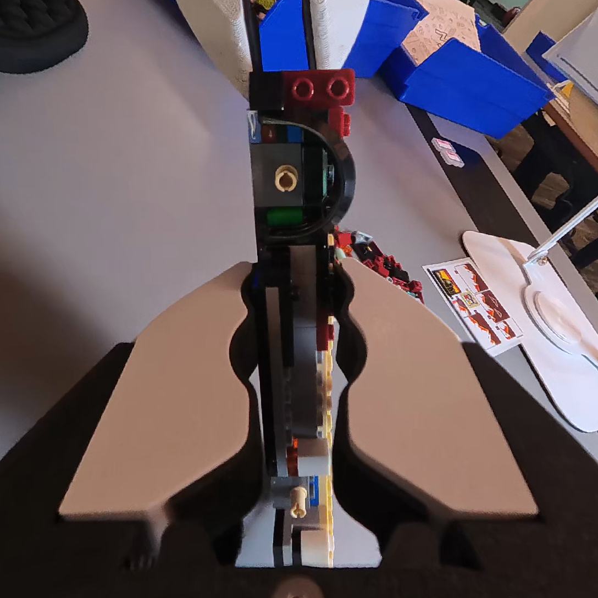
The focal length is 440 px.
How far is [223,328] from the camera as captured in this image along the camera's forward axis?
0.322ft

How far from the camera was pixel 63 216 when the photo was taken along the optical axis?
24.0cm

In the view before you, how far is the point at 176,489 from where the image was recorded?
0.066 meters

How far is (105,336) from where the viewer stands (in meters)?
0.214

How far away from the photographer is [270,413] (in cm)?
12.7

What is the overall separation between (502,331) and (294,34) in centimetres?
34.1

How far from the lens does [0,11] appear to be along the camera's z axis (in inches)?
10.94

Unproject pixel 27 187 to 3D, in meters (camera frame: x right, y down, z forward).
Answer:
(-0.147, -0.060, 0.239)

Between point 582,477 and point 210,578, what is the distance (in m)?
0.056

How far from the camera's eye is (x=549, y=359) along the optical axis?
42.0 cm

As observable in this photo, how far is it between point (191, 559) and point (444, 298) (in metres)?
0.365

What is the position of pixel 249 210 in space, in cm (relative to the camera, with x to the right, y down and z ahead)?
(-3.6, -6.5, 32.4)

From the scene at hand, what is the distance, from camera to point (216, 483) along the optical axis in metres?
0.068

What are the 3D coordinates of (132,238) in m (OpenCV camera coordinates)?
(-0.096, -0.035, 0.256)

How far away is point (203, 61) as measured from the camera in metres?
0.410
